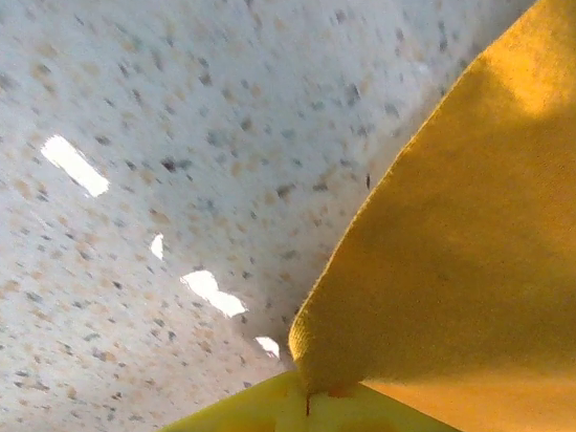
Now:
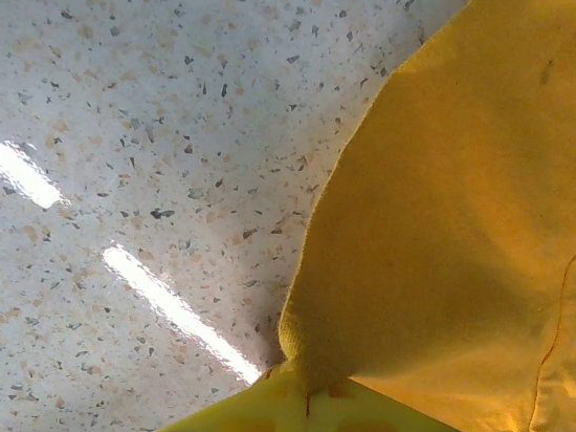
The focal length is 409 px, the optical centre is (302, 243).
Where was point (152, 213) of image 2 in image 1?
[164, 164]
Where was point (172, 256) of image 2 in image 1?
[191, 219]
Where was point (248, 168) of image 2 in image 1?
[283, 103]
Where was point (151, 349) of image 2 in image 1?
[171, 334]
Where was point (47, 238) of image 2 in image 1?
[43, 196]
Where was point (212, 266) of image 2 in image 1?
[240, 232]
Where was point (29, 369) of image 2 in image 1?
[35, 353]
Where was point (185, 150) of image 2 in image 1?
[202, 80]
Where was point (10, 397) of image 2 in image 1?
[17, 385]
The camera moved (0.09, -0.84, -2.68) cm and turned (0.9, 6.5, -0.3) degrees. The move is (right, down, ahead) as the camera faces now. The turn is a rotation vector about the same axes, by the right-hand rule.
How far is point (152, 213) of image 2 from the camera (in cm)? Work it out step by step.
In image 1: (164, 164)
Lens distortion: small
Without the rotation = (164, 164) rotated by (-0.9, -6.5, 0.3) degrees = (111, 166)
Disparity in y = 166 − 213 = -47 px
Pixels from centre = 166 − 243 = -77 px
Depth = (focal length × move down − pixels from centre × move ahead) / disparity = (409 × (-0.84) − (-77) × (-2.68)) / (-47) = (-343.56 − 206.36) / (-47) = -549.92 / (-47) = 11.7 cm
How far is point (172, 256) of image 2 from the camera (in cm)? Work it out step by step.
In image 1: (191, 219)
Lens distortion: small
Without the rotation = (191, 219) rotated by (-0.9, -6.5, 0.3) degrees = (140, 224)
Disparity in x = 140 − 172 = -32 px
Pixels from centre = 140 − 302 = -162 px
Depth = (focal length × move right − pixels from centre × move ahead) / disparity = (409 × 0.09 − (-162) × (-2.68)) / (-32) = (36.81 − 434.16) / (-32) = -397.35 / (-32) = 12.4 cm
